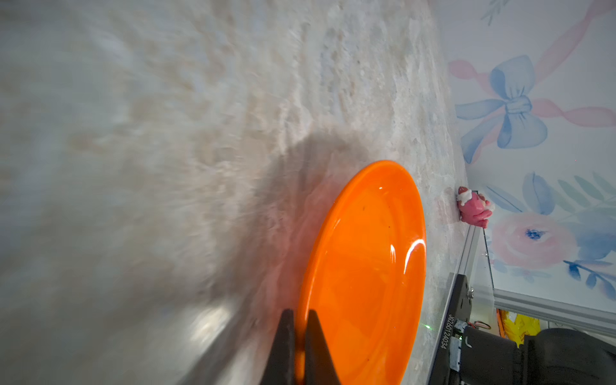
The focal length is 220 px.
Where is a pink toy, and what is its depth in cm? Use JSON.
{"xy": [475, 207], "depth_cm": 33.2}
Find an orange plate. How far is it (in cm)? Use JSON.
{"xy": [364, 277], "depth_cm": 14.7}
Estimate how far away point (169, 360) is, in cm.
8.1
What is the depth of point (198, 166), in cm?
9.0
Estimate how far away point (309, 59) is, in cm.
13.6
